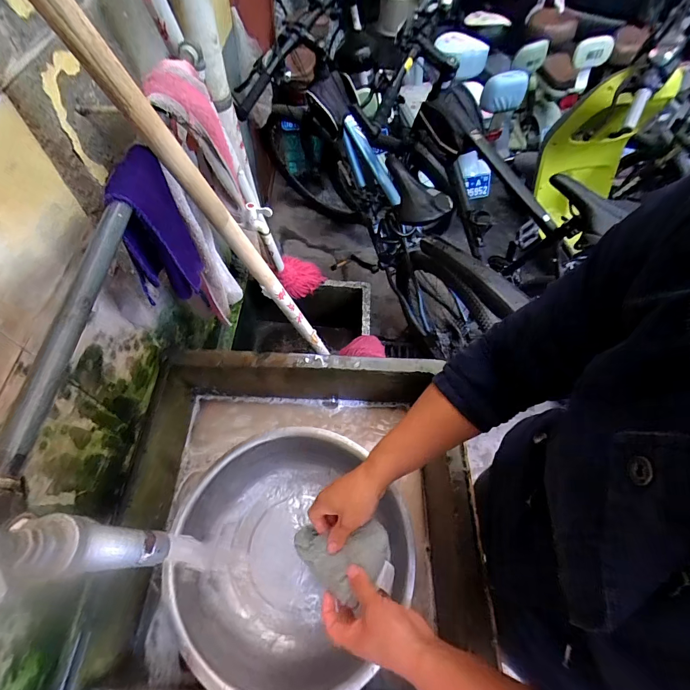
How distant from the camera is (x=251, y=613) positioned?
61.2 centimetres

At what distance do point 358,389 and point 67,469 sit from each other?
0.518 metres

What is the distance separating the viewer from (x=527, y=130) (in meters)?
1.717

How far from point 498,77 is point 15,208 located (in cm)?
125.2

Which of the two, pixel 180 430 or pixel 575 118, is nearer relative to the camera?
pixel 180 430

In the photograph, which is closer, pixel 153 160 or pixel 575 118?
pixel 153 160

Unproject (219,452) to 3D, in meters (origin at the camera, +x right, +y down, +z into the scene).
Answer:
(-0.272, 0.233, 0.787)

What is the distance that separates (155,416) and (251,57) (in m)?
1.236

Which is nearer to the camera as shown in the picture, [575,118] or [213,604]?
[213,604]

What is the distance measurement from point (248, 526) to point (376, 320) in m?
1.077

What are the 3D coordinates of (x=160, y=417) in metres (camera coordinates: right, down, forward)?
(-0.358, 0.140, 0.701)

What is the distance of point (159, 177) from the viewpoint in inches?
16.87

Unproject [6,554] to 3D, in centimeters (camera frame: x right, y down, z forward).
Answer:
(-14.7, 9.1, 15.7)

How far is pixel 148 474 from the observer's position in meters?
0.643

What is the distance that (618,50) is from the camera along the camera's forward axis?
1.422 m

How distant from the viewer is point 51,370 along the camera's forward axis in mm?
267

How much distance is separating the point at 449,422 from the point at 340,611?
263 mm

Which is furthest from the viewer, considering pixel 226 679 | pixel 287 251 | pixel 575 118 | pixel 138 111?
pixel 287 251

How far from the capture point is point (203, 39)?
0.691 metres

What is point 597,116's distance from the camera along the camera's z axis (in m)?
1.162

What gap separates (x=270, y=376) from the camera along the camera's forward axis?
0.742 meters

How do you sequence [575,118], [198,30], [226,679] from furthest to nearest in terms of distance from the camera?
[575,118] > [198,30] > [226,679]

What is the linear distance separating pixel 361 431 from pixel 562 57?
5.368ft
